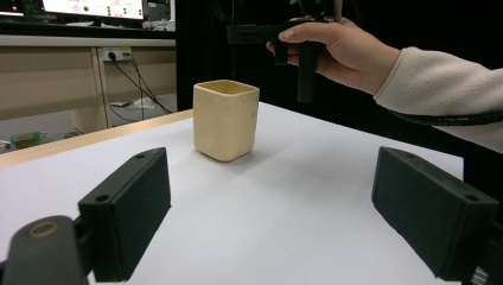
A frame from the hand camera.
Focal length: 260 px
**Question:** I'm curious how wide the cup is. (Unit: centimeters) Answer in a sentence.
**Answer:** The cup has a width of 9.8 cm.

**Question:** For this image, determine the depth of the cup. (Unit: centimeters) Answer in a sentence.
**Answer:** In camera coordinates, the cup has a depth of 35.5 cm.

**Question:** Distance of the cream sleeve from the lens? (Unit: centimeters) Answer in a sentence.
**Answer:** From the viewpoint of this photo, the cream sleeve is 28.5 cm away.

